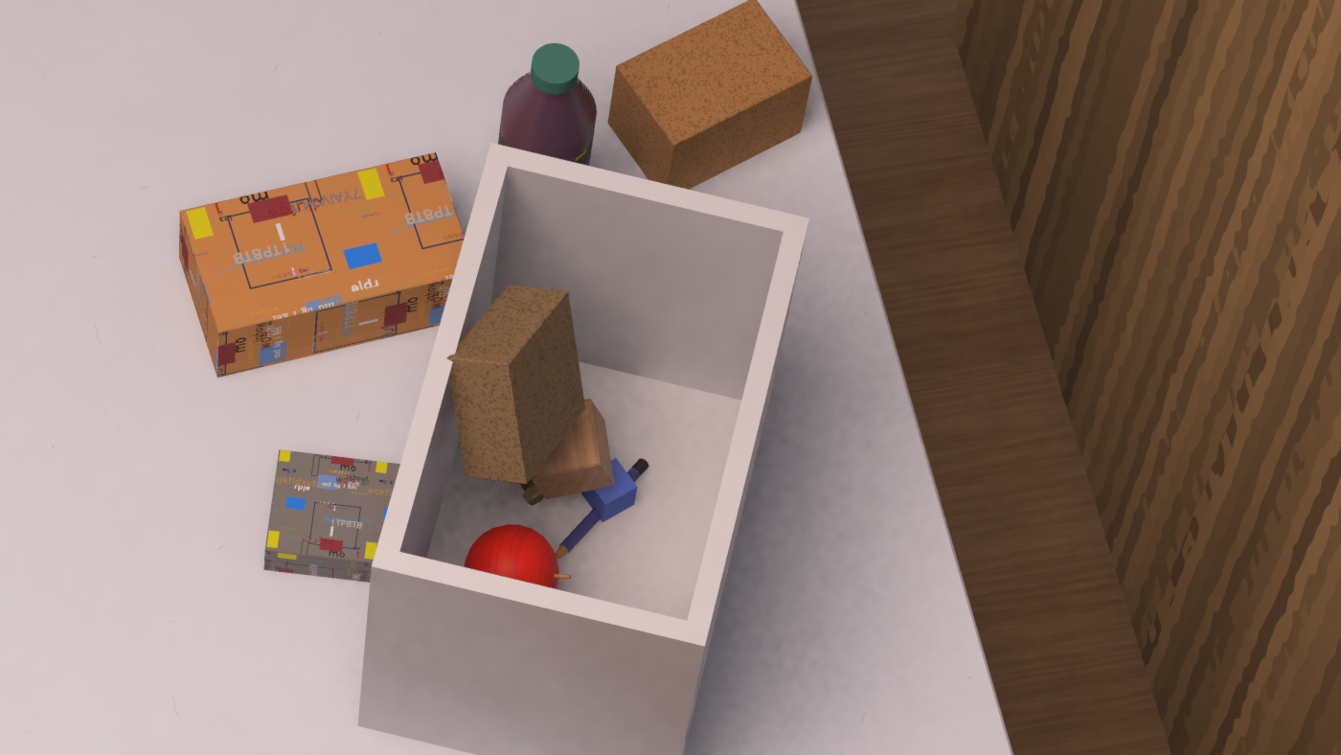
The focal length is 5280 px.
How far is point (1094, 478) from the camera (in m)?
4.35
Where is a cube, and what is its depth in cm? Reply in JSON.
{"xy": [578, 458], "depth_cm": 329.6}
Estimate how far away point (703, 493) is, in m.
3.37
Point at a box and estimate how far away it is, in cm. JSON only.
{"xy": [516, 384], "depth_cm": 315.0}
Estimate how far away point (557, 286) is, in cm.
333.2
